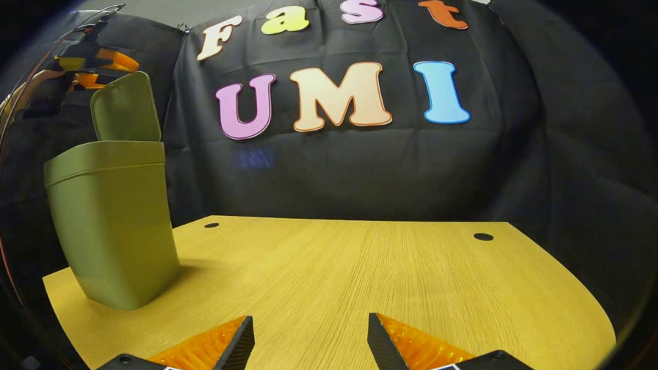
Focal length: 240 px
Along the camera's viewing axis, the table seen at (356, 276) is 38.3 cm out.
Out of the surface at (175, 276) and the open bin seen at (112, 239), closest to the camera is the open bin seen at (112, 239).
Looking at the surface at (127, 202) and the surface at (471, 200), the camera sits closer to the surface at (127, 202).
